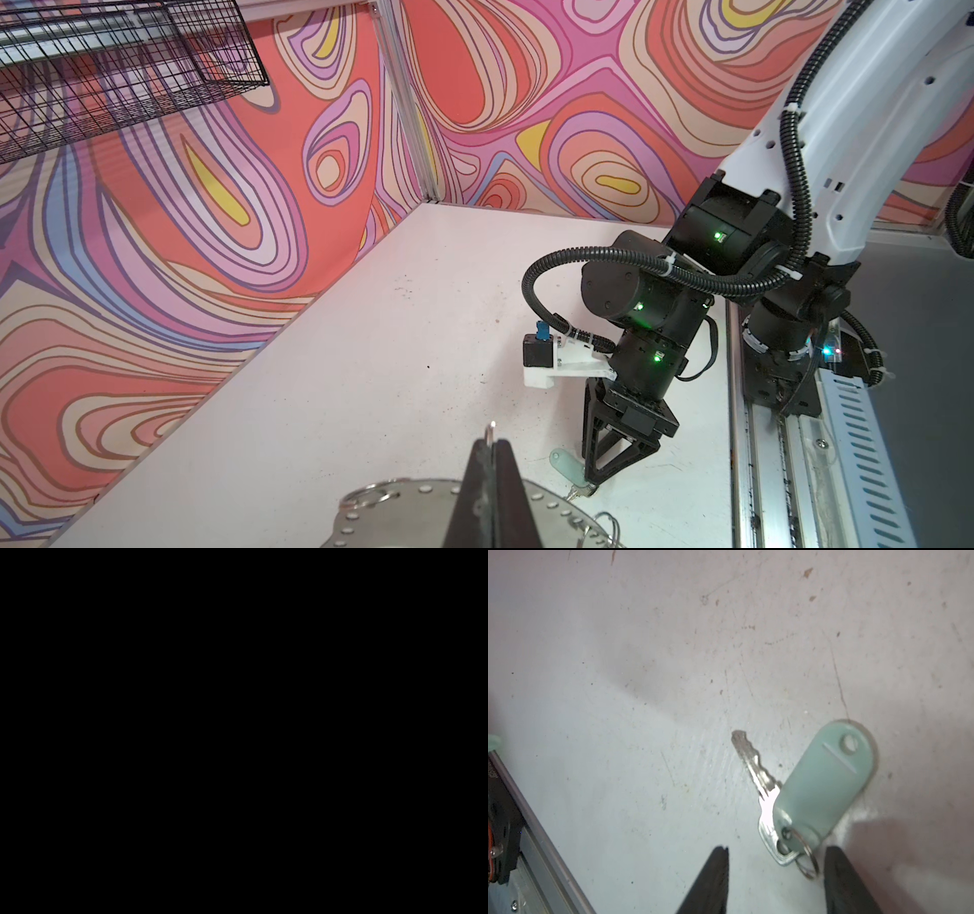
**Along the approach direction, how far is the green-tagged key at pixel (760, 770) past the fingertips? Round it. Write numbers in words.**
Three centimetres

